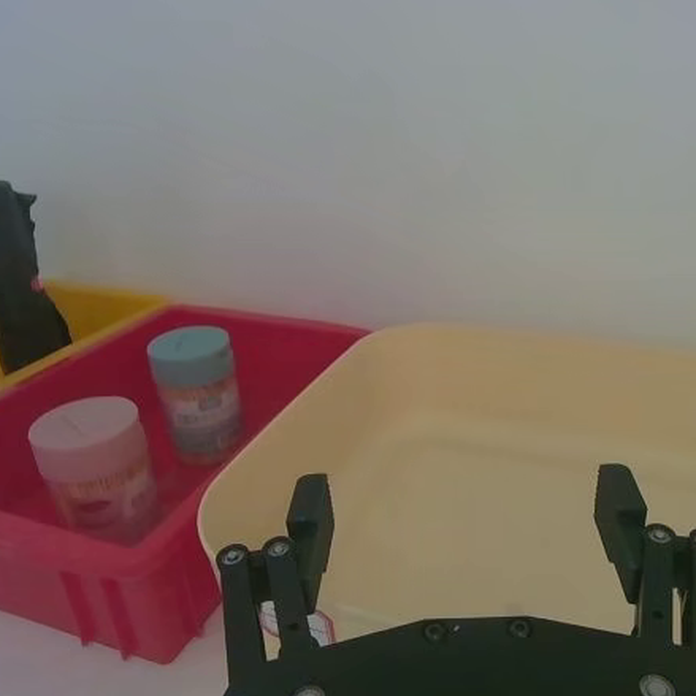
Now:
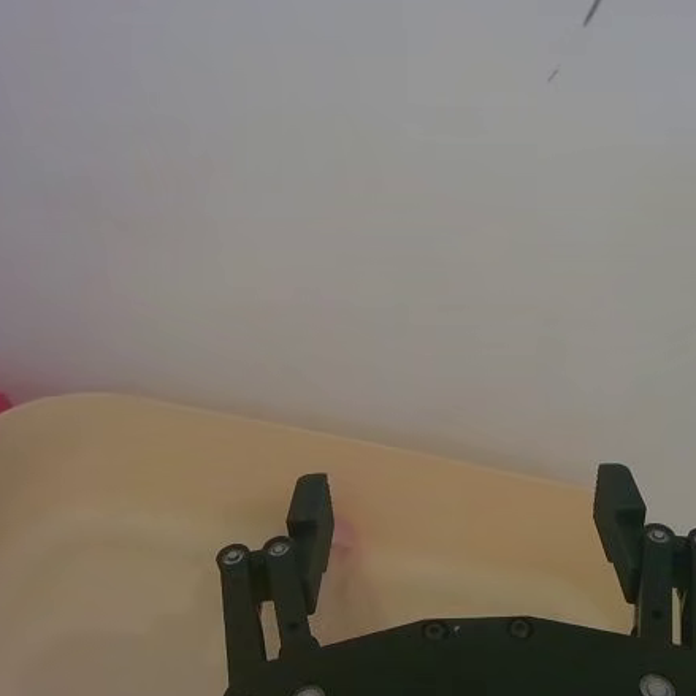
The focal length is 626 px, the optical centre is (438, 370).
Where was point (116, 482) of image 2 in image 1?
[442, 402]
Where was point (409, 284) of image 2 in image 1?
[660, 209]
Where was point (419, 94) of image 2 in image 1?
[650, 47]
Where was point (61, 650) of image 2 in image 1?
[419, 503]
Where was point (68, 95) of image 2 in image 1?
[402, 119]
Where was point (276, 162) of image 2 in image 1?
[544, 131]
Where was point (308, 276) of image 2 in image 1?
[575, 219]
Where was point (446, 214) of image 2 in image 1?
[685, 141]
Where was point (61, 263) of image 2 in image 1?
[398, 243]
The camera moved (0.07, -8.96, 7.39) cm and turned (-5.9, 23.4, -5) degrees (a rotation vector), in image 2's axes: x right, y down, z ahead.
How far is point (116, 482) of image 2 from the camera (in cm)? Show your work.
Same point in image 1: (442, 402)
Lens distortion: small
Without the rotation = (442, 402) rotated by (5.9, -23.4, 5) degrees = (172, 325)
Parallax in y = 325 - 482 = -157 px
Pixels from centre = 325 - 370 = -45 px
Depth = (focal length · move down - pixels from centre · move ahead) / parallax = (626 · (-8.96) - (-45) · 7.39) / (-157) = (-5608.96 - (-332.55)) / (-157) = -5276.41 / (-157) = 33.6 cm
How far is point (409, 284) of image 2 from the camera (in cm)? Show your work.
Same point in image 1: (660, 209)
Lens distortion: small
Without the rotation = (660, 209) rotated by (5.9, -23.4, 5) degrees = (414, 158)
Parallax in y = 158 - 284 = -126 px
Pixels from centre = 158 - 370 = -212 px
Depth = (focal length · move down - pixels from centre · move ahead) / parallax = (626 · (-8.96) - (-212) · 7.39) / (-126) = (-5608.96 - (-1566.68)) / (-126) = -4042.28 / (-126) = 32.1 cm
